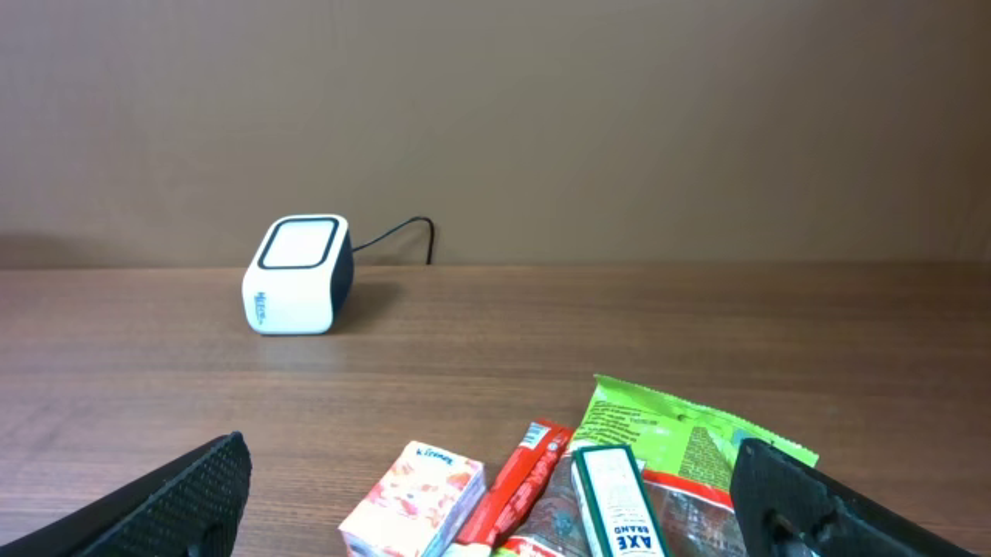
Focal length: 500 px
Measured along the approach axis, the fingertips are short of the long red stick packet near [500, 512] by 129 mm.
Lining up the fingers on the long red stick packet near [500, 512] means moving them 5 mm right and 166 mm down.
